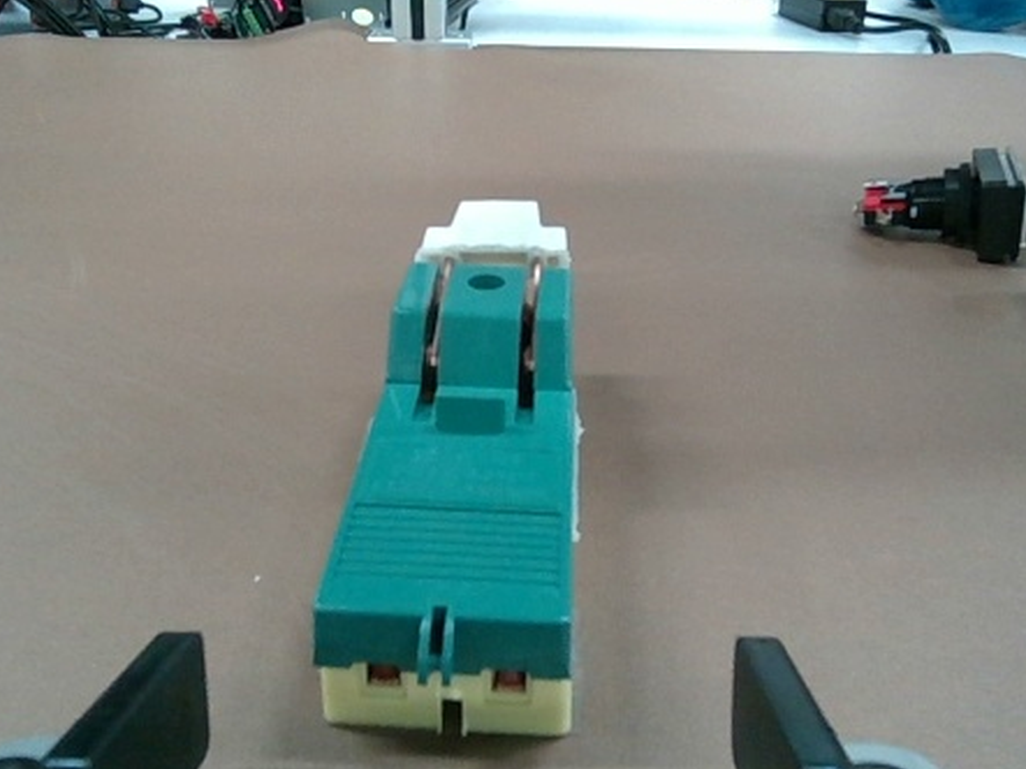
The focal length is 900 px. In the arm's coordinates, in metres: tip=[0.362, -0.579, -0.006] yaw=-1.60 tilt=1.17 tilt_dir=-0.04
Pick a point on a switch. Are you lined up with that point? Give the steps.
Switch: at (462, 478)
Going straight down, the gripper lands at: (469, 687)
Error right in the image ≈ -0.003 m
Error up in the image ≈ 0.026 m
Image right, in the arm's axes = (cos(yaw), sin(yaw)) = (cos(-1.60), sin(-1.60)) = (-0.029, -1.000)
Image up, in the arm's axes = (-sin(yaw), cos(yaw)) = (1.000, -0.029)
Move = error right × image right + error up × image up = -0.003 × (-0.029, -1.000) + 0.026 × (1.000, -0.029) = (0.026, 0.002) m
Goal = tip + move = (0.362, -0.579) + (0.026, 0.002) = (0.388, -0.577) m
Distance to move = √(0.026² + 0.002²) = 0.026 m
Lined up (within 0.02 m)? 0.026 ≥ 0.02, so no
